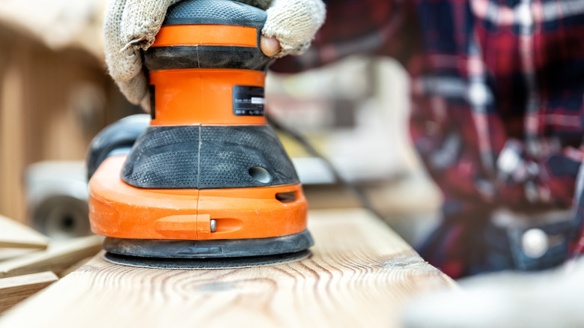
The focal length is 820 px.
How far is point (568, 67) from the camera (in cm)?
69.0
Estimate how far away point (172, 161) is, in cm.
48.1
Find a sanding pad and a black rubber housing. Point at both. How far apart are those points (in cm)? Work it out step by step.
Sanding pad: at (205, 261), depth ≈ 48.0 cm
Black rubber housing: at (208, 246), depth ≈ 47.8 cm
Difference in the image plane ≈ 0.9 cm
Depth difference = 48.0 − 47.8 = 0.2 cm
Total distance = √(difference in the image plane² + depth difference²) = √(0.9² + 0.2²) = 0.9 cm
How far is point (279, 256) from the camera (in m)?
0.492
